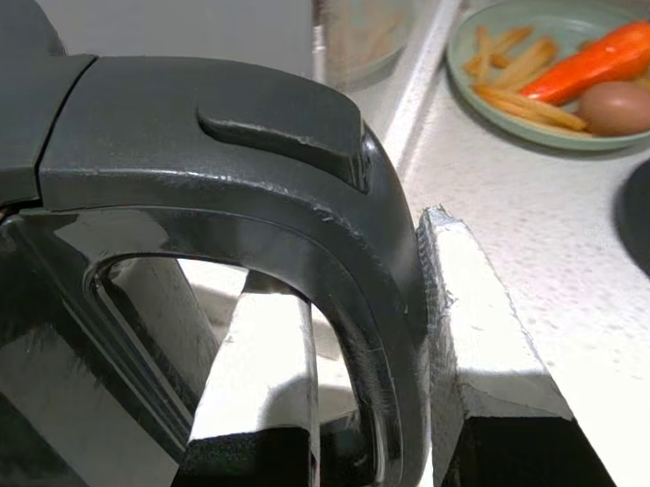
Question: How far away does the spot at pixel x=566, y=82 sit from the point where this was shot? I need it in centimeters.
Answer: 46.6 centimeters.

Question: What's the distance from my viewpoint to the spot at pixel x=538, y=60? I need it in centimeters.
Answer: 50.5 centimeters.

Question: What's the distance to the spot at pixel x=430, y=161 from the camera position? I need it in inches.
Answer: 17.7 inches.

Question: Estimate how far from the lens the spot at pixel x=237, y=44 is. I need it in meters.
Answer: 0.208 meters.

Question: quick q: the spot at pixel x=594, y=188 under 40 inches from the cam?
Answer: Yes.

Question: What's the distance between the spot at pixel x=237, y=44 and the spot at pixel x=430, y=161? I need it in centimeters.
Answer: 26.8 centimeters.

